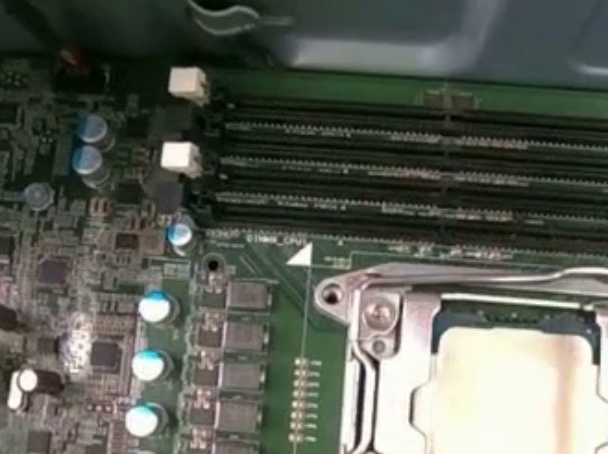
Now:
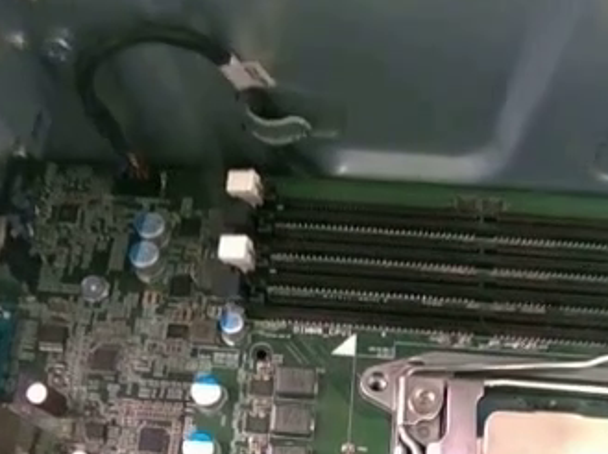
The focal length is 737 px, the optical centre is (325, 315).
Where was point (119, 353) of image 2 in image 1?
[67, 265]
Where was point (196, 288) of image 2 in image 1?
[145, 195]
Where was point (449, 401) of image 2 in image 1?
[405, 316]
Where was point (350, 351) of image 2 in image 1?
[305, 261]
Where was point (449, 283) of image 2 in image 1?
[411, 188]
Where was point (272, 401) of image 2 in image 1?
[224, 315]
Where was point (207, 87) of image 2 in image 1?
out of view
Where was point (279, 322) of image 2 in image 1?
[232, 230]
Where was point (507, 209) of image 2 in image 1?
[477, 104]
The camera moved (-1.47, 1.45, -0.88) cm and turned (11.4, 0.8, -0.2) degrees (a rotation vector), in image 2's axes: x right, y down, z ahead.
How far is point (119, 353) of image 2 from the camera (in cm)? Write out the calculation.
In image 1: (67, 265)
Lens distortion: small
With the camera's turn undone = (67, 265) rotated by (-11.4, -0.8, 0.2) degrees = (54, 411)
Shift in x = 54 - 119 = -65 px
Pixels from centre = 54 - 325 = -271 px
Depth = (focal length × move right - pixels from centre × move ahead) / shift = (737 × (-1.47) - (-271) × (-0.88)) / (-65) = (-1083.39 - 238.48) / (-65) = -1321.87 / (-65) = 20.3 cm
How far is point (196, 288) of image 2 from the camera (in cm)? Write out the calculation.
In image 1: (145, 195)
Lens distortion: small
With the camera's turn undone = (145, 195) rotated by (-11.4, -0.8, 0.2) degrees = (136, 342)
Shift in x = 136 - 196 = -60 px
Pixels from centre = 136 - 325 = -189 px
Depth = (focal length × move right - pixels from centre × move ahead) / shift = (737 × (-1.47) - (-189) × (-0.88)) / (-60) = (-1083.39 - 166.32) / (-60) = -1249.71 / (-60) = 20.8 cm
